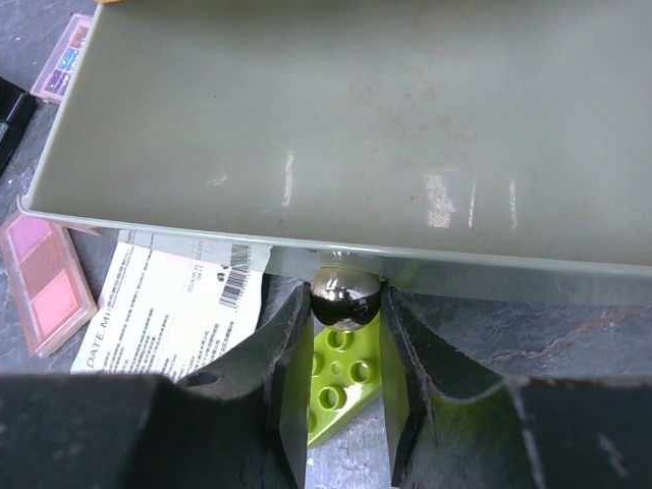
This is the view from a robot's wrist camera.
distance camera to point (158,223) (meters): 0.18
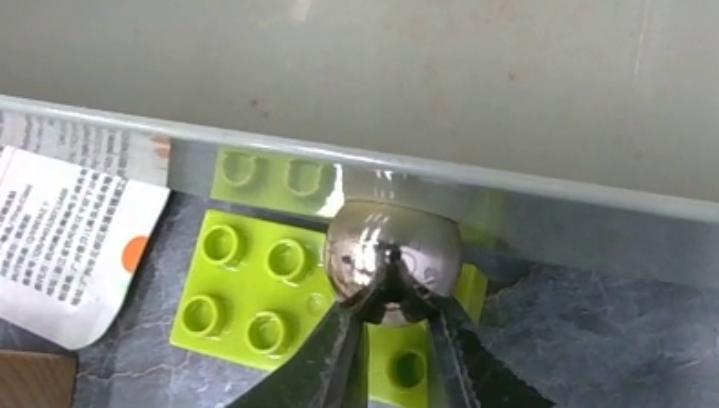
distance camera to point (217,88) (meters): 0.19
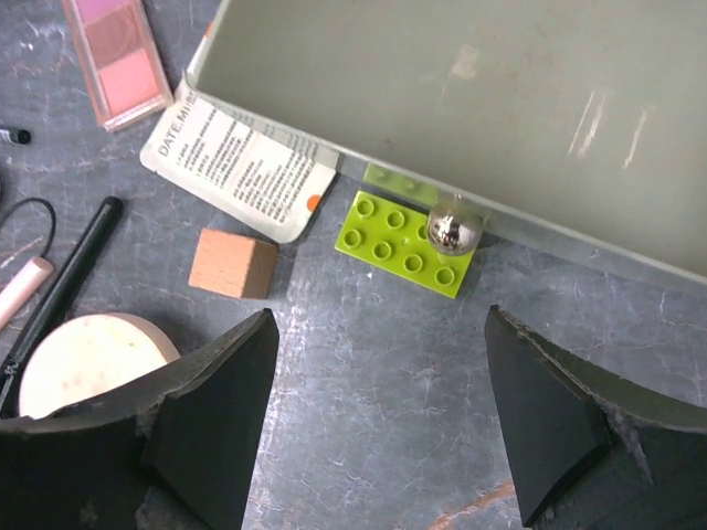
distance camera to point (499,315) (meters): 0.14
